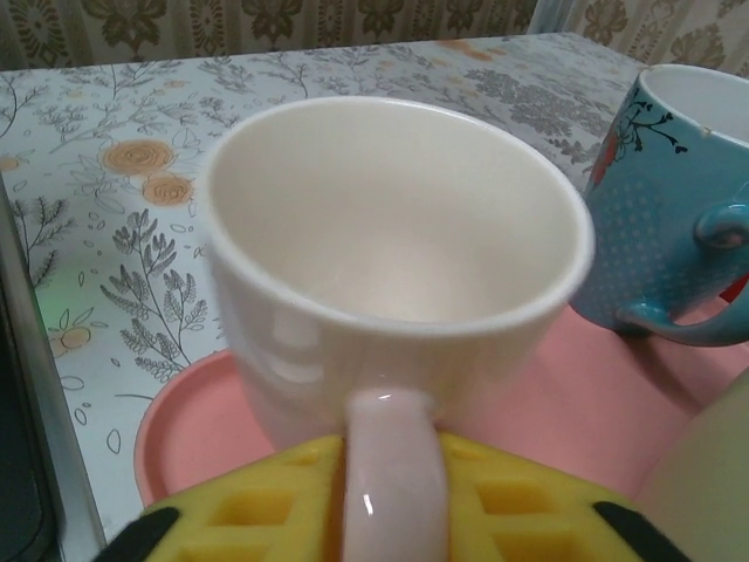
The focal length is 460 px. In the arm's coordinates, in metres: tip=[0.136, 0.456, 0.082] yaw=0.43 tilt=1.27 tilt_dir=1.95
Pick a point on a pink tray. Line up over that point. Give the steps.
Pink tray: at (193, 445)
Where the gripper would land: (383, 454)
Offset right in the image ≈ -0.054 m
Offset up in the image ≈ 0.030 m
Image right, in the arm's axes = (cos(yaw), sin(yaw)) = (cos(0.43), sin(0.43)) = (0.909, 0.417)
Image up, in the arm's axes = (-sin(yaw), cos(yaw)) = (-0.417, 0.909)
Move = offset right · image right + offset up · image up = -0.054 · (0.909, 0.417) + 0.030 · (-0.417, 0.909) = (-0.062, 0.005) m
New position = tip + move = (0.136, 0.456) + (-0.062, 0.005) = (0.074, 0.461) m
Length of the move = √((-0.062)² + 0.005²) = 0.062 m
Lined up already (within 0.02 m)? 0.062 ≥ 0.02, so no
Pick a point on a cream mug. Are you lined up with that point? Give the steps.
Cream mug: at (386, 259)
Where the gripper would land: (383, 454)
Offset right in the image ≈ 0.004 m
Offset up in the image ≈ 0.068 m
Image right, in the arm's axes = (cos(yaw), sin(yaw)) = (cos(0.43), sin(0.43)) = (0.909, 0.417)
Image up, in the arm's axes = (-sin(yaw), cos(yaw)) = (-0.417, 0.909)
Move = offset right · image right + offset up · image up = 0.004 · (0.909, 0.417) + 0.068 · (-0.417, 0.909) = (-0.025, 0.063) m
New position = tip + move = (0.136, 0.456) + (-0.025, 0.063) = (0.111, 0.519) m
Length of the move = √((-0.025)² + 0.063²) = 0.068 m
Lined up (within 0.02 m)? 0.068 ≥ 0.02, so no
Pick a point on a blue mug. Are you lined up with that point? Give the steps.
Blue mug: at (667, 199)
Where the gripper would land: (383, 454)
Offset right in the image ≈ 0.104 m
Offset up in the image ≈ 0.094 m
Image right, in the arm's axes = (cos(yaw), sin(yaw)) = (cos(0.43), sin(0.43)) = (0.909, 0.417)
Image up, in the arm's axes = (-sin(yaw), cos(yaw)) = (-0.417, 0.909)
Move = offset right · image right + offset up · image up = 0.104 · (0.909, 0.417) + 0.094 · (-0.417, 0.909) = (0.055, 0.129) m
New position = tip + move = (0.136, 0.456) + (0.055, 0.129) = (0.191, 0.585) m
Length of the move = √(0.055² + 0.129²) = 0.140 m
Lined up (within 0.02 m)? 0.140 ≥ 0.02, so no
